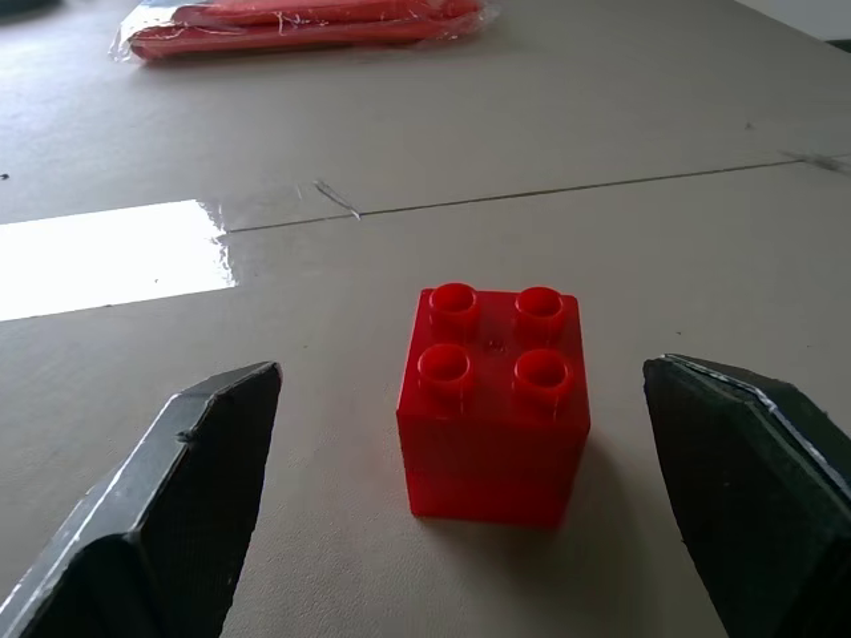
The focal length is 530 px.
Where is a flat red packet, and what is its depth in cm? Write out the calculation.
Position in the image: (306, 23)
Endpoints: (117, 31), (474, 31)
Size in the image = 474 - 117 = 357 px
Actual size: about 21.1 cm
Distance from the camera = focal length * actual size / size in the image = 530 * 21.1 / 357 = 31.3 cm
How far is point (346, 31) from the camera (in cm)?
30.9
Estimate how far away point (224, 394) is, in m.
0.077
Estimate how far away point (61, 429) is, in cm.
13.6
